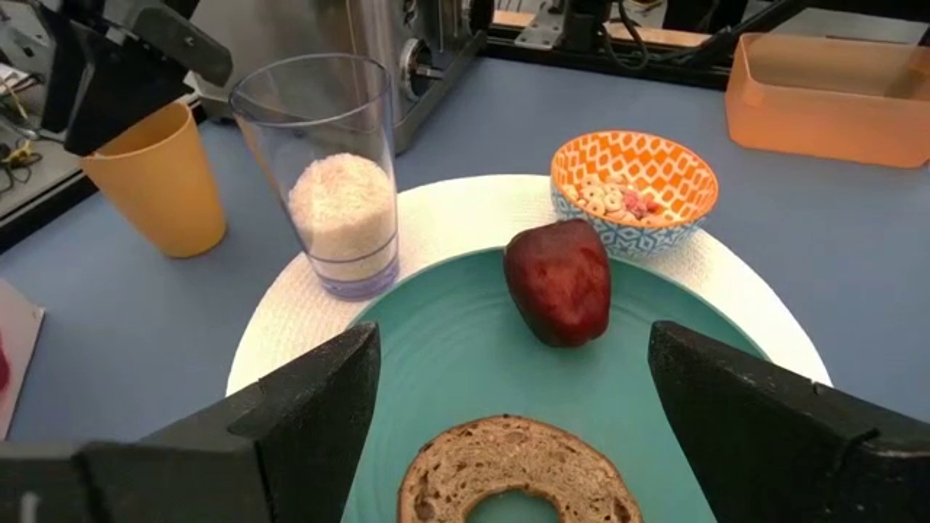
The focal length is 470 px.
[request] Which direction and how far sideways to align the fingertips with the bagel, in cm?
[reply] Right 1.2cm
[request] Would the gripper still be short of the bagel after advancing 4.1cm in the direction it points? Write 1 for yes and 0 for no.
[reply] 1
